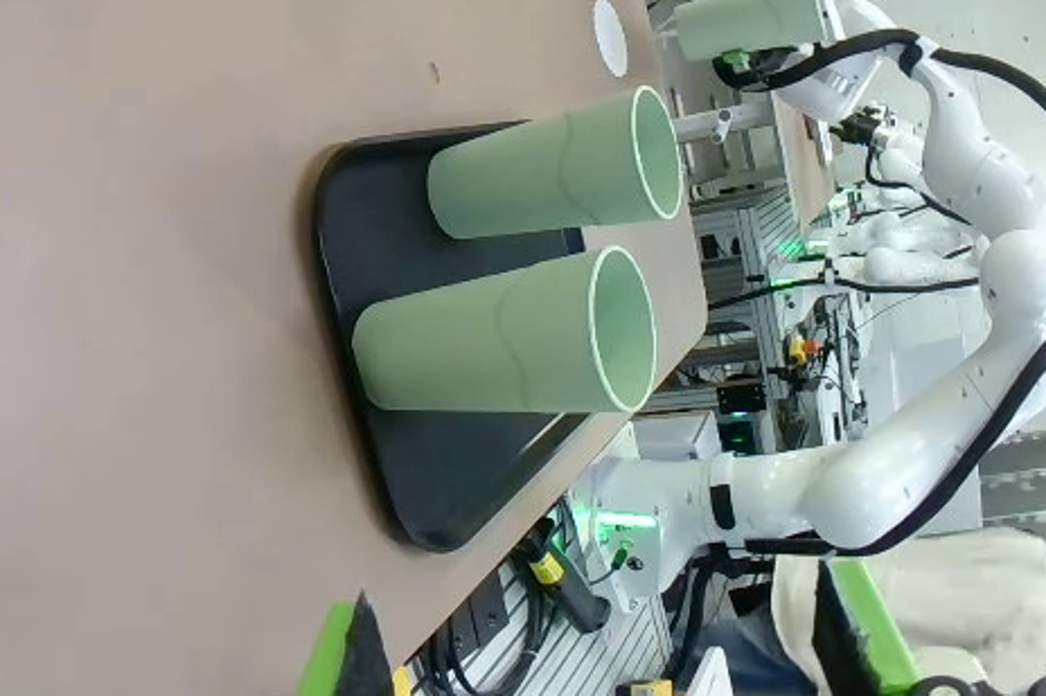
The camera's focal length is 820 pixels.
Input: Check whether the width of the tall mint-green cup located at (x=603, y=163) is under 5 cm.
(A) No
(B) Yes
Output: (A) No
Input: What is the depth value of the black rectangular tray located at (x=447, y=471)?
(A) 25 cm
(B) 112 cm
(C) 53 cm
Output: (C) 53 cm
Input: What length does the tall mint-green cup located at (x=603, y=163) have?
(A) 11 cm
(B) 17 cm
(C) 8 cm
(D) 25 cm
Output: (B) 17 cm
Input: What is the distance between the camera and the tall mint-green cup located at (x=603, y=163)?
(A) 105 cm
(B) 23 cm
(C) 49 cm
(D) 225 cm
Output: (C) 49 cm
